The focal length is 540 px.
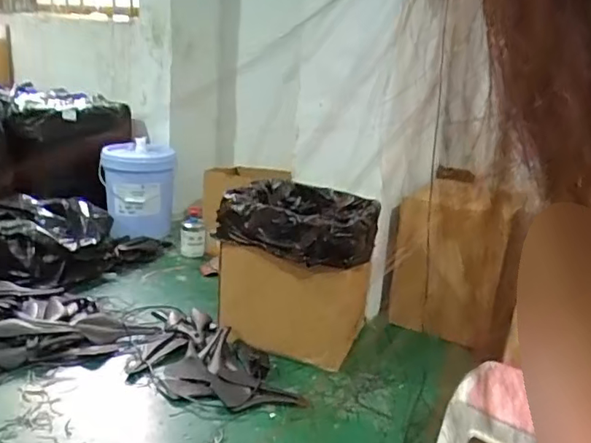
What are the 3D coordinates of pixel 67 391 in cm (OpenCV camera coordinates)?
(-53.3, 39.8, 126.0)

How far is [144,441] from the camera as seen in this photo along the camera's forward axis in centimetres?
112.0

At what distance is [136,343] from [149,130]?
102.6cm

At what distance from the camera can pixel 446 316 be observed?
1509 mm

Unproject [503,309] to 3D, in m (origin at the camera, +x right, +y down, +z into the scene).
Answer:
(0.597, 0.253, 1.550)

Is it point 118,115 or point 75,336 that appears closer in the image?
point 75,336

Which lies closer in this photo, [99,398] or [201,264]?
[99,398]

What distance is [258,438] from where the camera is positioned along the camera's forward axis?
1146 millimetres

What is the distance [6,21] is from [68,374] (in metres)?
1.320

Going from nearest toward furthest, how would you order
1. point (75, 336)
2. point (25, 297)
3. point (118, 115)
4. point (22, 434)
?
point (22, 434) < point (75, 336) < point (25, 297) < point (118, 115)

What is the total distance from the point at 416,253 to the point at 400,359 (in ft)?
0.968

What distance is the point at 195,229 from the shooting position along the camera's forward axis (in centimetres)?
193.4

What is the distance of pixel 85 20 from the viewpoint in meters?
1.892

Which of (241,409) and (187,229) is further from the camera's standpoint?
(187,229)

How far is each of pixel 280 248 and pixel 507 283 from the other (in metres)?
0.680

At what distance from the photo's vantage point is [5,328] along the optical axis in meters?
1.332

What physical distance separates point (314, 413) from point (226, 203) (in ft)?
1.795

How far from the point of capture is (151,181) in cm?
200.9

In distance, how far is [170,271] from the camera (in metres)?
1.905

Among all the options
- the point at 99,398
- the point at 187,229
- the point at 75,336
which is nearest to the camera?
the point at 99,398

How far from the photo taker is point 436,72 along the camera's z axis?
1598mm

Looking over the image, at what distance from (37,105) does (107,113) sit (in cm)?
26.5

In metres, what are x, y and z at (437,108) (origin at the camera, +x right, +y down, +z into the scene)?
(0.435, -0.346, 1.653)
